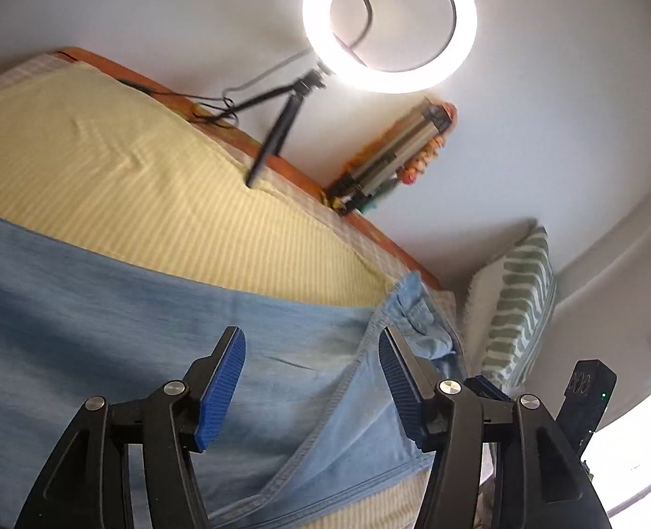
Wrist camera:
depth of the spot at pixel (x=302, y=116) ... 19.6 inches
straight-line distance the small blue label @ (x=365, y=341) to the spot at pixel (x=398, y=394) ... small blue label not found
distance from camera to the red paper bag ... not in frame
